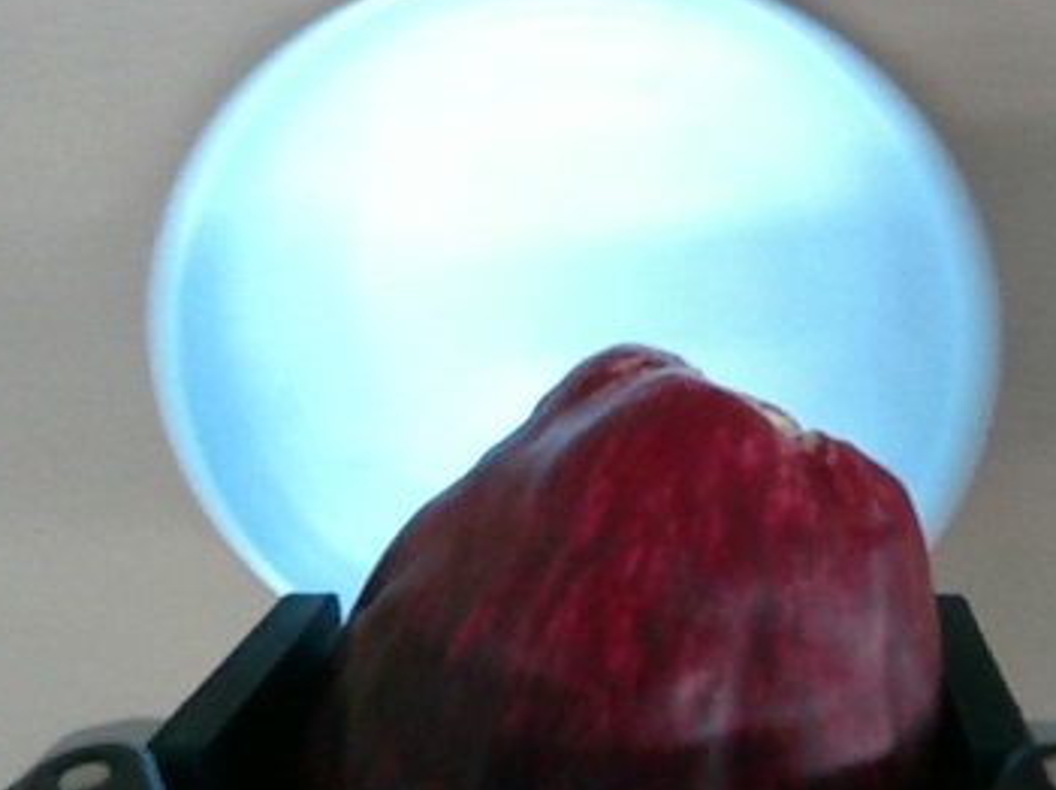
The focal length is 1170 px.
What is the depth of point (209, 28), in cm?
28.1
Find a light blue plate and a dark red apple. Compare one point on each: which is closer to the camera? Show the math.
Light blue plate: pixel (520, 164), depth ≈ 28.4 cm
Dark red apple: pixel (629, 713), depth ≈ 11.3 cm
Depths: 11.3 < 28.4
Answer: dark red apple
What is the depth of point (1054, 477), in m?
0.326
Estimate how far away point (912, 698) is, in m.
0.126
